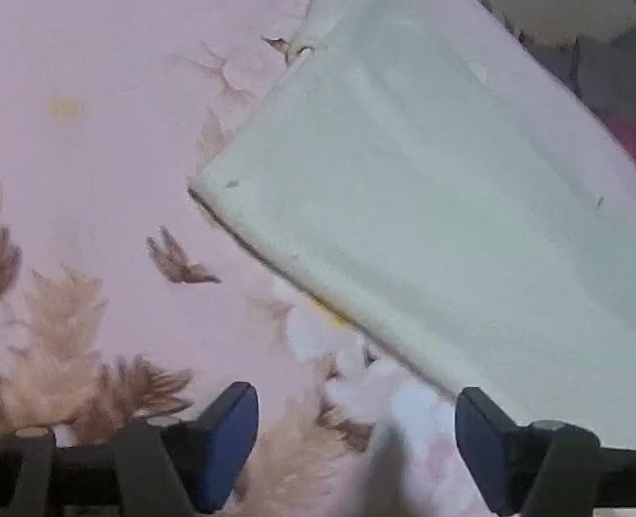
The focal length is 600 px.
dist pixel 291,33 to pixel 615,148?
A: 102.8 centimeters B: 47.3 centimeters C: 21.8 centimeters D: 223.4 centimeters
B
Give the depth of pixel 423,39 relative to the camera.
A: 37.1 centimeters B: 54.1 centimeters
A
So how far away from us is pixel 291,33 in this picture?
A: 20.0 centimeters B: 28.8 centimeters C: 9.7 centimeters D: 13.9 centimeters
B
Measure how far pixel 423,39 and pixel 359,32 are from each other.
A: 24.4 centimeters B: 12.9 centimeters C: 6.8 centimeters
C
